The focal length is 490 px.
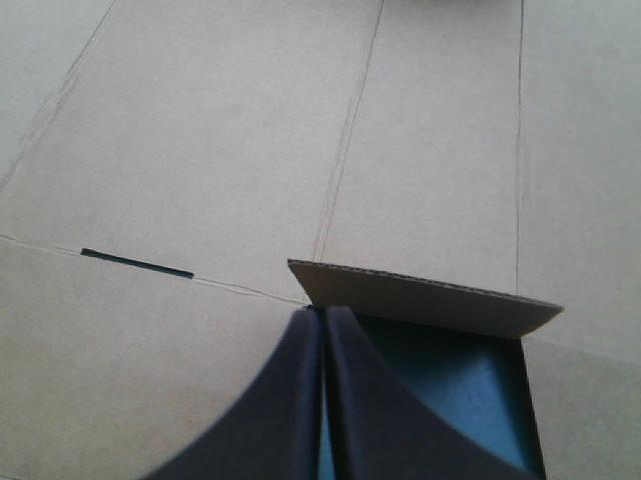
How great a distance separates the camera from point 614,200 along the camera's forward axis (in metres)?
0.307

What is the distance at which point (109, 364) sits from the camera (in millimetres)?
234

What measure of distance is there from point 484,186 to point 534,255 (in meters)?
0.050

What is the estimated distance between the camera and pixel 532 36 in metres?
0.376

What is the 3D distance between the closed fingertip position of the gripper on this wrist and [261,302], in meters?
0.140

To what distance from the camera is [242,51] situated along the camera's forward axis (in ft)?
1.118

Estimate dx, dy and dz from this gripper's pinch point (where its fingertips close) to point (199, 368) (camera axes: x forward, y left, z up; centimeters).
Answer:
(11.7, 5.7, -4.2)

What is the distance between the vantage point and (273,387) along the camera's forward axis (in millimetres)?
82

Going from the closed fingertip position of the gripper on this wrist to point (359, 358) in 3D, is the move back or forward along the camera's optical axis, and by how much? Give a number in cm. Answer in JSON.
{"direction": "back", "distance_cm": 2.9}

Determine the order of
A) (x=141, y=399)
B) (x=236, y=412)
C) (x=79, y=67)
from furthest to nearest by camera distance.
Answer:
(x=79, y=67)
(x=141, y=399)
(x=236, y=412)

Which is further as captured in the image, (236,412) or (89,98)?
(89,98)

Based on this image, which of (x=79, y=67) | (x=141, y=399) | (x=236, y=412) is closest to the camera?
(x=236, y=412)

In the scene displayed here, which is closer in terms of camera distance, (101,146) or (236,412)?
(236,412)

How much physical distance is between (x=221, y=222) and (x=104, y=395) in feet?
0.331

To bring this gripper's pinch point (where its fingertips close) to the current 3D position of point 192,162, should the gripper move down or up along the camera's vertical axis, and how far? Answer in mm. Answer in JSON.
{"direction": "up", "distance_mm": 63}

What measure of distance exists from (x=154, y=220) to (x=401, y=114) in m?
0.168

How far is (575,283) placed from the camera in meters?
0.276

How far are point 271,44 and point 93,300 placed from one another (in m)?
0.206

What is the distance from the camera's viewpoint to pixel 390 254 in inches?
10.78

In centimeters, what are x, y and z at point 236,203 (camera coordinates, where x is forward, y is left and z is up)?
(28.1, 4.5, 0.7)

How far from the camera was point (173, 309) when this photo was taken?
249mm

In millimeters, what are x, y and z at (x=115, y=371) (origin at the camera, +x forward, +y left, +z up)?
(233, 93, -73)

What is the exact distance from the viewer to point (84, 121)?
300 mm

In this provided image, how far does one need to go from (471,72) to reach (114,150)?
0.795 feet

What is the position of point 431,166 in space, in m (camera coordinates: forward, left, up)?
(0.306, -0.071, 0.030)
